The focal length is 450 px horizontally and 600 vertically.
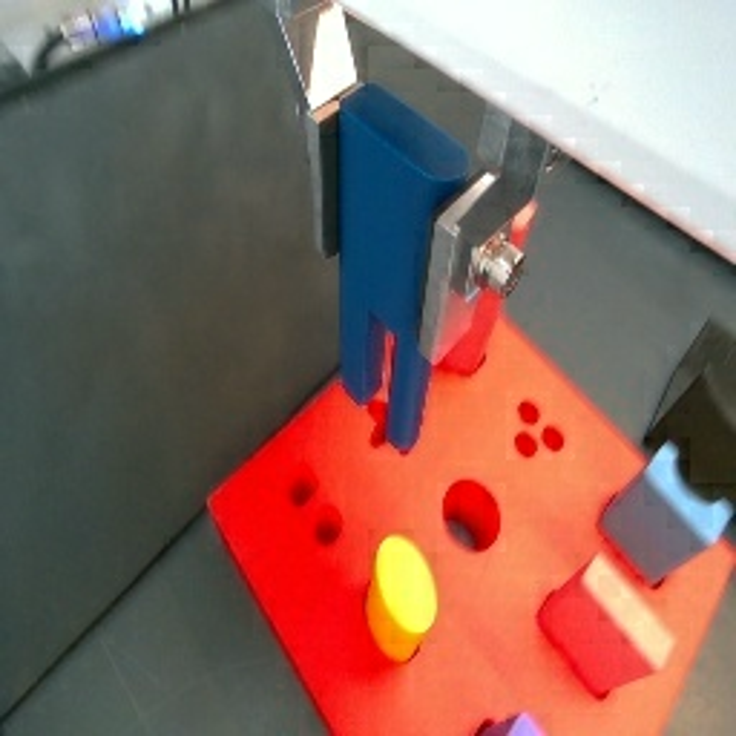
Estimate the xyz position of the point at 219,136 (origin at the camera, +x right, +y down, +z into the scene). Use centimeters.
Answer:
(-9.4, -11.9, 30.3)

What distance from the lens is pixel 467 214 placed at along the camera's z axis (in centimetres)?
10.9

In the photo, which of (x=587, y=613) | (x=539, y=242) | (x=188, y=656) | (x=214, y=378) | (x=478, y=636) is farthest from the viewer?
(x=539, y=242)

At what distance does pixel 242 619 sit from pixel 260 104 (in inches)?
10.34

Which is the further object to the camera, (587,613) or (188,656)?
(188,656)

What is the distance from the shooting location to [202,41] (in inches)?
11.55

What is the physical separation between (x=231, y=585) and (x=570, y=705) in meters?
0.204

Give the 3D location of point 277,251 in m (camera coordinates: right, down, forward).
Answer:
(-0.060, -0.066, 0.332)

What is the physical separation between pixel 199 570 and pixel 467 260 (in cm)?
25.5

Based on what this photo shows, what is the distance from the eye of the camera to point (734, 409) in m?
0.377

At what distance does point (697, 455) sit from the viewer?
33.4cm

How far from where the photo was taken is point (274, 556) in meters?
0.254

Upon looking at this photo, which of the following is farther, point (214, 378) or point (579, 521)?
point (214, 378)

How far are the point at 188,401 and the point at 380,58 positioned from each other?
0.262 m

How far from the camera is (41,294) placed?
248mm

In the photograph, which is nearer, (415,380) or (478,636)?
(415,380)

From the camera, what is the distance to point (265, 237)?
32.6 centimetres

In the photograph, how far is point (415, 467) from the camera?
284mm

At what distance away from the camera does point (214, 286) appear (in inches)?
12.03

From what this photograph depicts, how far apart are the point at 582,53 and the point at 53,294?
277 millimetres

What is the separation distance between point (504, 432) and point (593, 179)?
349 millimetres

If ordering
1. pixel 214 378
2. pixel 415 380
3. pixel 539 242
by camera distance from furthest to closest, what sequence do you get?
1. pixel 539 242
2. pixel 214 378
3. pixel 415 380

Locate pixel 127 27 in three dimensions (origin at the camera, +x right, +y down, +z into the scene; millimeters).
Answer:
(-239, -266, 459)
